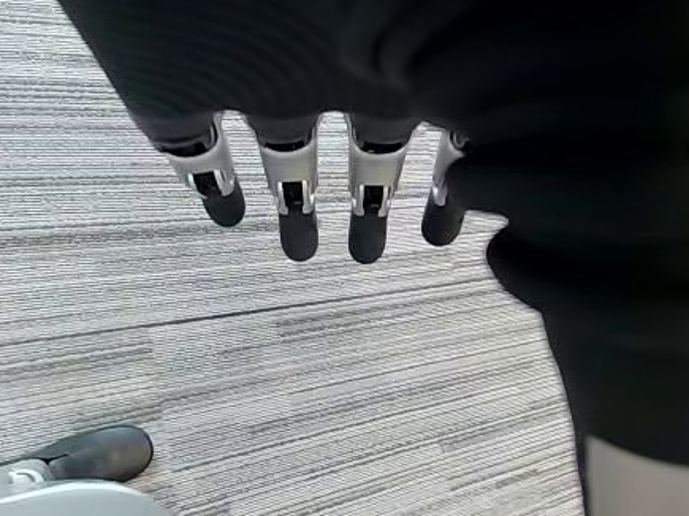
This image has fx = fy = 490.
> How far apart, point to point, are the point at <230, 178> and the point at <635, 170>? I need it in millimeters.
about 121 mm
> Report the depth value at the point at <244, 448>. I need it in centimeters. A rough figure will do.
about 51 cm
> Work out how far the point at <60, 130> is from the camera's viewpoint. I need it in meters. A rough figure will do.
about 0.53 m
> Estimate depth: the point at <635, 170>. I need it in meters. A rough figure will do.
about 0.05 m
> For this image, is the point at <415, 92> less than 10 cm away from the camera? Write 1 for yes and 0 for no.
1
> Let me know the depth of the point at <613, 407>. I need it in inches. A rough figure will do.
about 3 in
